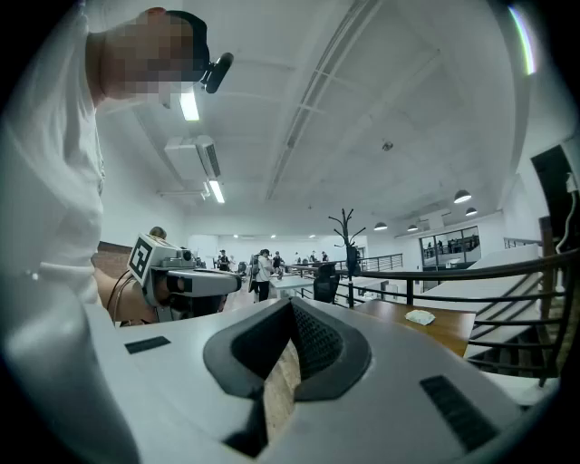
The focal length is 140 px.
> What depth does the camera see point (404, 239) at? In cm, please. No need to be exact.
Maybe 621 centimetres.
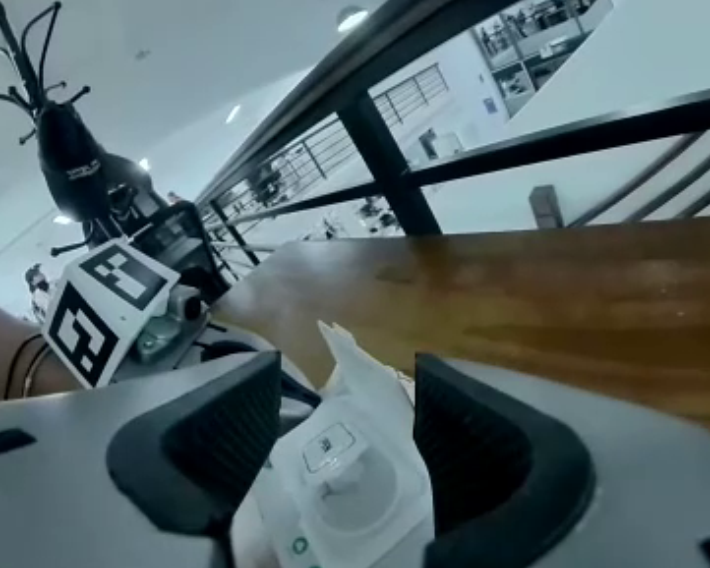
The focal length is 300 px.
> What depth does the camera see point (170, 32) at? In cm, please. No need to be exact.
Maybe 242 centimetres.
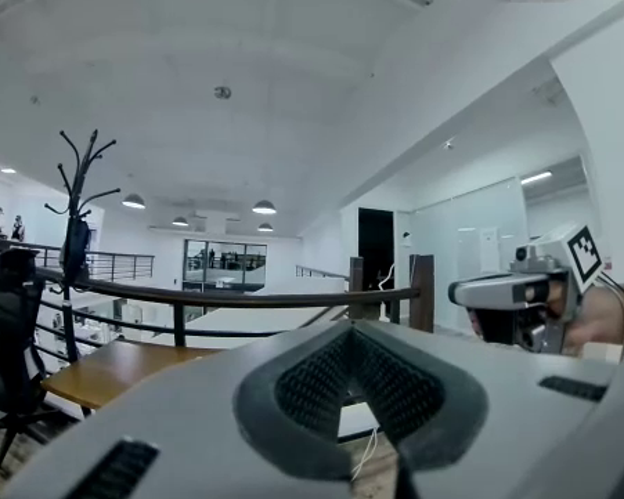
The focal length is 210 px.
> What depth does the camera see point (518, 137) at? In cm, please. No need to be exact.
Maybe 179 centimetres.
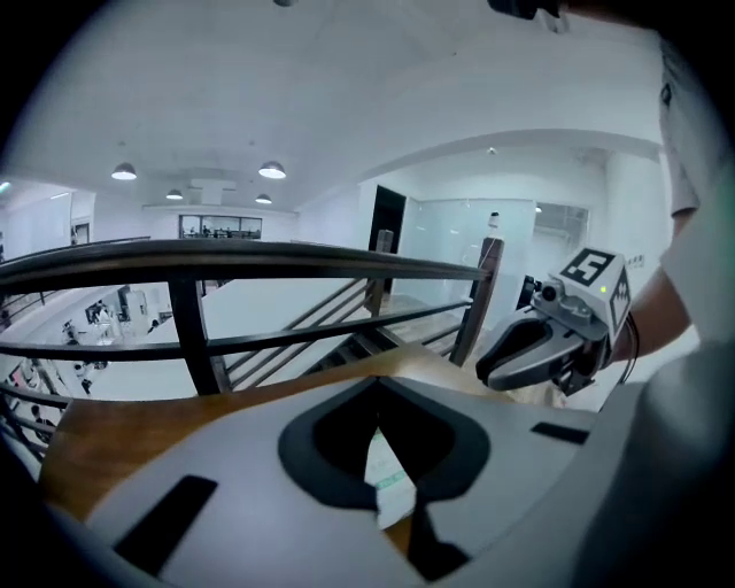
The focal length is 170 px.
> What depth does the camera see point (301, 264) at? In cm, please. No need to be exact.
Maybe 37 centimetres.
